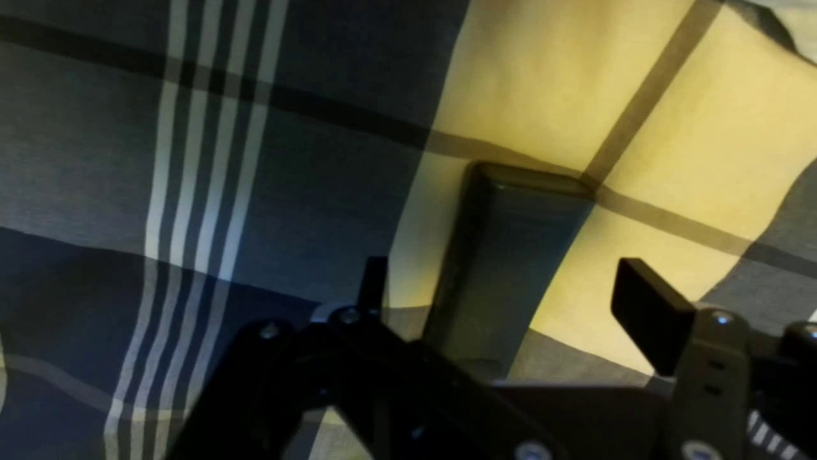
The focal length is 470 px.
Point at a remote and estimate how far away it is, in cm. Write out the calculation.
Pixel: (500, 271)
Endpoints: (444, 255), (549, 284)
Size in the image = √((549 − 444)² + (284 − 255)²) = 109 px
Physical size ≈ 4.8 cm
Depth = focal length × physical size ÷ size in the image = 470 × 4.8 ÷ 109 = 20.7 cm
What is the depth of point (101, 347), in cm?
21.4
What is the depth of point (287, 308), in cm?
20.8
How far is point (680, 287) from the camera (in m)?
0.220
